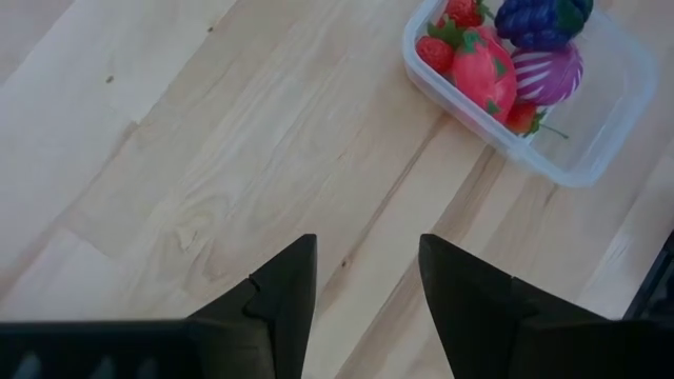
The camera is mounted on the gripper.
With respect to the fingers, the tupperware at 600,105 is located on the right.
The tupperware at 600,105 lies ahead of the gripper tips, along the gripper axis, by 205 mm.
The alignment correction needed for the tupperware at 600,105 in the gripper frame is 215 mm right and 27 mm up.
